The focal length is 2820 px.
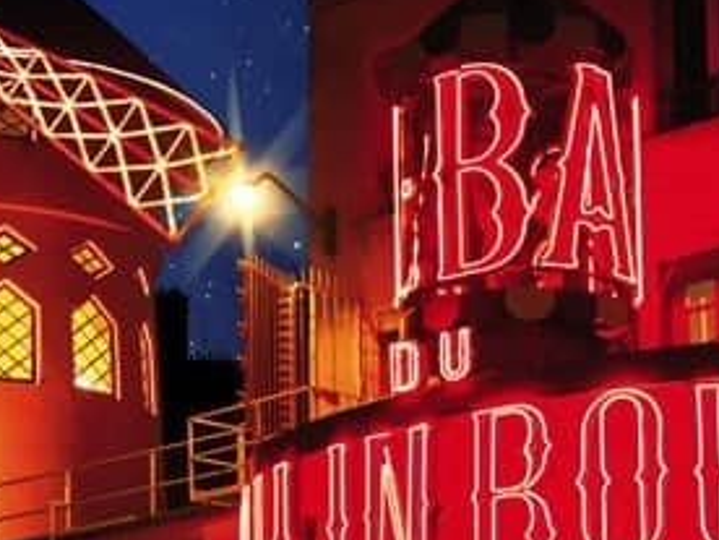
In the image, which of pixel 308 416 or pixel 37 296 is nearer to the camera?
pixel 308 416

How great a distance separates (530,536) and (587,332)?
127 cm

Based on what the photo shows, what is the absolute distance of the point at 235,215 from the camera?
15868 millimetres

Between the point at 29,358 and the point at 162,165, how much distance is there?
249 cm

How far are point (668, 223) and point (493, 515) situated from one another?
250 cm

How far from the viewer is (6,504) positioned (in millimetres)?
22305

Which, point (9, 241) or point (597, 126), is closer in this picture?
point (597, 126)

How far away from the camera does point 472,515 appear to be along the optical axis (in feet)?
45.6

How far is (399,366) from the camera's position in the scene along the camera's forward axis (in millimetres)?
14844

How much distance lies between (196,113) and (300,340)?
20.4 feet

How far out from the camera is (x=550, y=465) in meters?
13.7

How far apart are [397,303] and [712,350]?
7.08ft

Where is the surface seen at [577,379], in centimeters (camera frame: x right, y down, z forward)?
(105, 53, 1375)

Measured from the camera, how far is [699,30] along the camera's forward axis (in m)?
15.9

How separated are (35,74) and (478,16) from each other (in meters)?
8.13

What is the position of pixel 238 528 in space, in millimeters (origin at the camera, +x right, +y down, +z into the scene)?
(-709, 1512, 16540)

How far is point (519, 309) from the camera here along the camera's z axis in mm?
14424

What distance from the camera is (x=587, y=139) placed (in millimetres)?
14456

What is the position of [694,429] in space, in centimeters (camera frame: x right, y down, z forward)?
(158, 75, 1345)

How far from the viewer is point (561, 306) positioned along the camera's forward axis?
47.3ft
